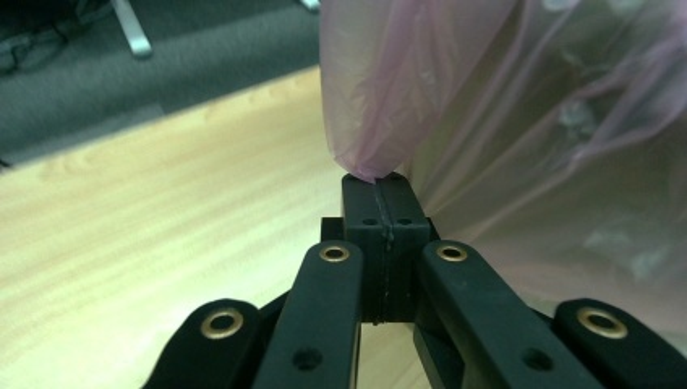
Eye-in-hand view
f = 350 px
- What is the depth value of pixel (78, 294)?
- 206 mm
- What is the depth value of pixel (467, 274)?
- 69 mm
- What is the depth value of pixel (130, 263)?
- 218 mm
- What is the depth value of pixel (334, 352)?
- 51 mm
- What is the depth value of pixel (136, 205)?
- 243 mm
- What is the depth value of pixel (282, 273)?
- 223 mm
